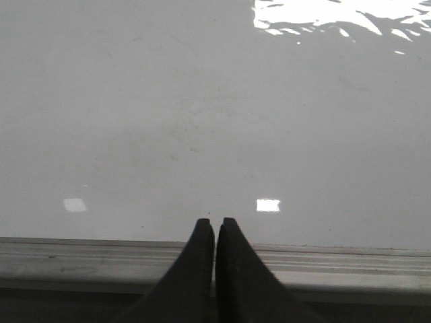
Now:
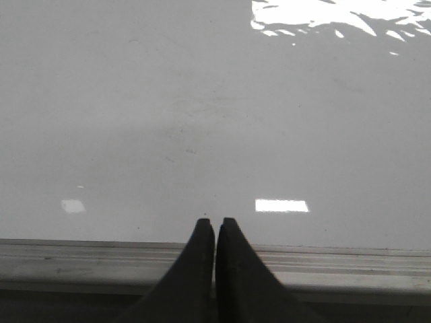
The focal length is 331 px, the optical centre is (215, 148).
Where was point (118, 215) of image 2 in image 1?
[122, 214]
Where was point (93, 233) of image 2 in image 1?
[97, 231]
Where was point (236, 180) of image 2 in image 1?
[240, 179]
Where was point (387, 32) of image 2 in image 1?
[392, 31]
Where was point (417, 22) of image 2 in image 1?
[423, 21]
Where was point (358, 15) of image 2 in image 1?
[364, 14]
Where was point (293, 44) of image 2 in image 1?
[298, 43]
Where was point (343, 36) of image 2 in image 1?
[348, 35]
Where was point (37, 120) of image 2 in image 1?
[41, 118]
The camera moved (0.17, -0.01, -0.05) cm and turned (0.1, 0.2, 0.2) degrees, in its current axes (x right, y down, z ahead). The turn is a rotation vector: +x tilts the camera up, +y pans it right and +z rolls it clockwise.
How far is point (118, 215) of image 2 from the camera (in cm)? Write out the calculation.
Same point in image 1: (122, 214)
Lens distortion: small
Without the rotation = (122, 214) rotated by (-0.1, -0.2, -0.2) degrees = (121, 215)
Shift in x = 121 - 118 = 3 px, too small to triangulate
Depth ~ 17.5 cm
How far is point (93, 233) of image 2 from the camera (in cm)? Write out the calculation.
Same point in image 1: (97, 231)
Lens distortion: small
Without the rotation = (97, 231) rotated by (-0.1, -0.2, -0.2) degrees = (96, 232)
Shift in x = 96 - 93 = 3 px, too small to triangulate
Depth ~ 17.5 cm
